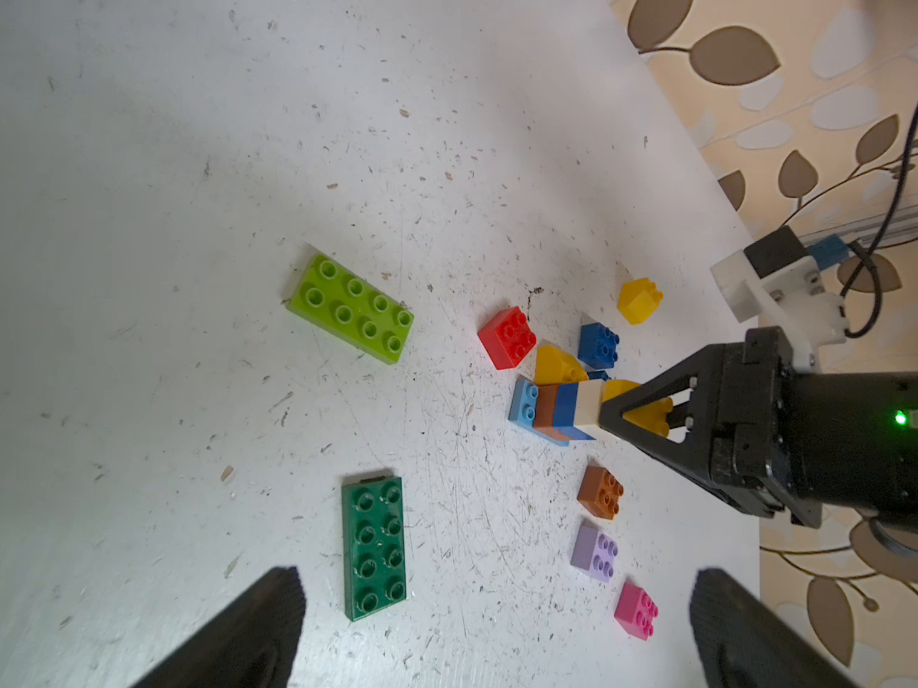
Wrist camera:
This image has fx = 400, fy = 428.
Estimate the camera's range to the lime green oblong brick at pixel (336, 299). 21.4 cm
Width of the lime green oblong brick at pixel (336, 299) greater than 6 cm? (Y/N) N
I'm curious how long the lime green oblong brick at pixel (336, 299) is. 6.2 cm
